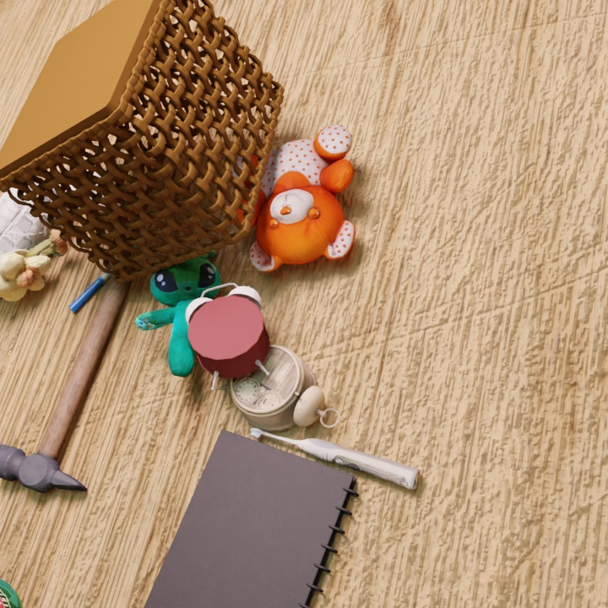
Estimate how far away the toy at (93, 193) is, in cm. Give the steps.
Endpoints: (103, 162), (103, 214)
Physical span ≈ 7.5 cm
Span in the image = 214 - 162 = 52 px
Focal length ≈ 770 px
Depth = focal length * physical span / span in the image = 770 * 7.5 / 52 = 111.1 cm
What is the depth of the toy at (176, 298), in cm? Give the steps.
Endpoints: (214, 251), (174, 375)
Physical span ≈ 15.7 cm
Span in the image = sqrt((214 - 174)^2 + (375 - 251)^2) = 130 px
Depth = focal length * physical span / span in the image = 770 * 15.7 / 130 = 93.0 cm
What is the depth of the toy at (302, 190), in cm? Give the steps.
Endpoints: (343, 127), (257, 269)
Physical span ≈ 19.9 cm
Span in the image = sqrt((343 - 257)^2 + (269 - 127)^2) = 166 px
Depth = focal length * physical span / span in the image = 770 * 19.9 / 166 = 92.3 cm
